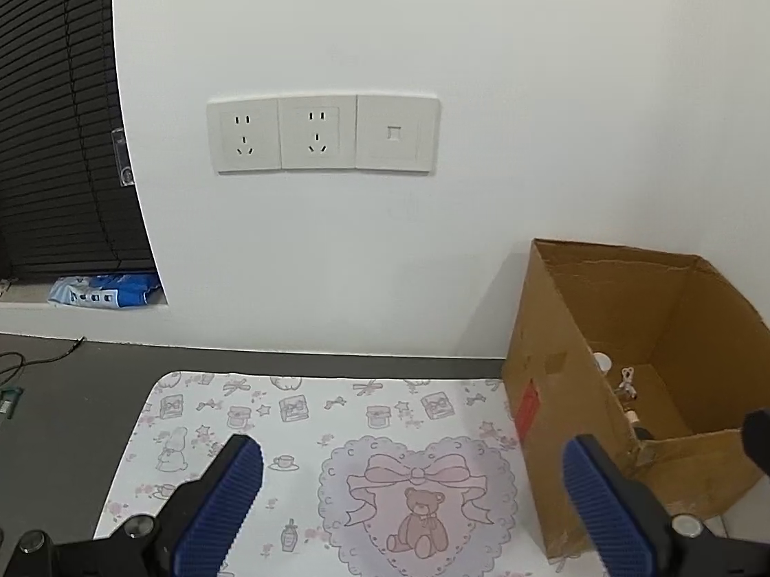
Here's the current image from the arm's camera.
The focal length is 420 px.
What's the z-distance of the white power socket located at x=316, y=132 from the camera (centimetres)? 42 cm.
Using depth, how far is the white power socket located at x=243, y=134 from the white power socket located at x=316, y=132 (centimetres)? 9 cm.
